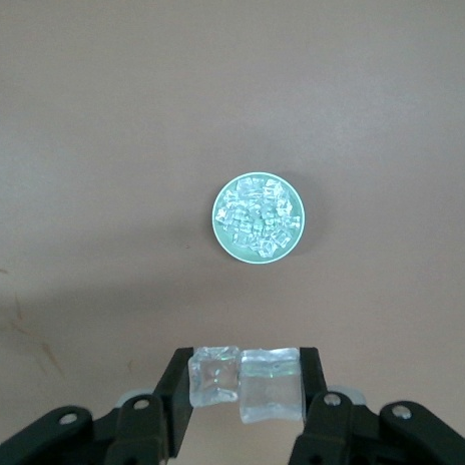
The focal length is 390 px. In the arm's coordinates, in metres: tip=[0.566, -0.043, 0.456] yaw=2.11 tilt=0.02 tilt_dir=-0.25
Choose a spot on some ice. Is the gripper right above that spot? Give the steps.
Ice: pixel (271, 392)
Spot straight below the gripper: (246, 367)
Offset right in the image ≈ 0.011 m
Offset up in the image ≈ 0.003 m
Image right, in the arm's axes = (cos(yaw), sin(yaw)) = (cos(2.11), sin(2.11)) = (-0.513, 0.858)
Image up, in the arm's axes = (-sin(yaw), cos(yaw)) = (-0.858, -0.513)
Move = offset right · image right + offset up · image up = 0.011 · (-0.513, 0.858) + 0.003 · (-0.858, -0.513) = (-0.008, 0.008) m
Goal = tip + move = (0.566, -0.043) + (-0.008, 0.008) = (0.558, -0.035) m
Distance to move = √((-0.008)² + 0.008²) = 0.011 m
Lined up (within 0.02 m)? 0.011 < 0.02, so yes
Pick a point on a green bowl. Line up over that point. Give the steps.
Green bowl: pixel (246, 255)
Spot straight below the gripper: (246, 367)
Offset right in the image ≈ -0.031 m
Offset up in the image ≈ -0.038 m, ignoring height (the point only appears above the landing spot because of the viewpoint)
Image right, in the arm's axes = (cos(yaw), sin(yaw)) = (cos(2.11), sin(2.11)) = (-0.513, 0.858)
Image up, in the arm's axes = (-sin(yaw), cos(yaw)) = (-0.858, -0.513)
Move = offset right · image right + offset up · image up = -0.031 · (-0.513, 0.858) + (-0.038) · (-0.858, -0.513) = (0.049, -0.007) m
Goal = tip + move = (0.566, -0.043) + (0.049, -0.007) = (0.615, -0.050) m
Distance to move = √(0.049² + (-0.007)²) = 0.049 m
Lined up before moving (within 0.02 m)? 0.049 ≥ 0.02, so no
